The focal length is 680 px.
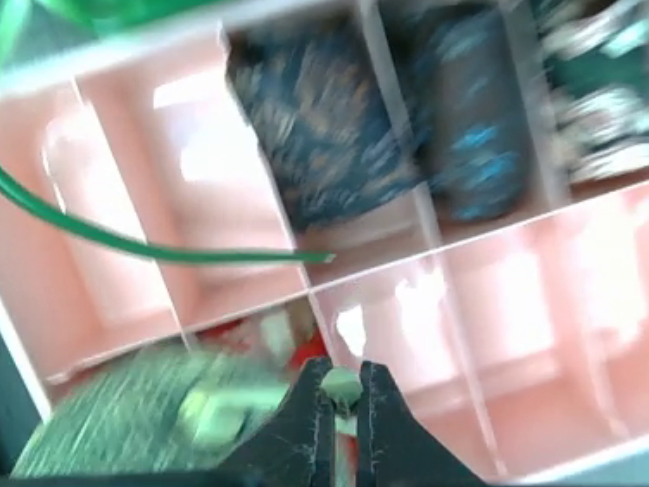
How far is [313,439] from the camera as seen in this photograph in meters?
0.09

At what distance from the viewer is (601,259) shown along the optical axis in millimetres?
369

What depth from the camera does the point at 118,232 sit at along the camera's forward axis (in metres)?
0.35

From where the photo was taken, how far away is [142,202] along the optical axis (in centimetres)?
31.9

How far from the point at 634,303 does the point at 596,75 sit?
0.16 meters

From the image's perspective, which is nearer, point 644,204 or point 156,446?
point 156,446

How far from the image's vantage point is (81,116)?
0.34 meters

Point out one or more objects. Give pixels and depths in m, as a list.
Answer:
- pink tray (553, 313): 0.374 m

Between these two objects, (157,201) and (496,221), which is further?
(157,201)

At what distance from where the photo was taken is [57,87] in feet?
0.90

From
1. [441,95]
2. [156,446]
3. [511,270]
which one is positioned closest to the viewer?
[156,446]

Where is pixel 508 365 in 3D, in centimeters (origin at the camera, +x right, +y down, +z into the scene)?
(10.6, 7.0, 37.8)

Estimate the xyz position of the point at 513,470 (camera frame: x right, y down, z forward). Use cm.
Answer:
(9.0, 10.8, 30.8)

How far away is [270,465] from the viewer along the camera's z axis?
8.5 cm

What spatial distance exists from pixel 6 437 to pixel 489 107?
1.058 feet

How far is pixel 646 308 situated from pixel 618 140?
0.437ft

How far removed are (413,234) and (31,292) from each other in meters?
0.17

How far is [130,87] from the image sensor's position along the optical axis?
12.75 inches
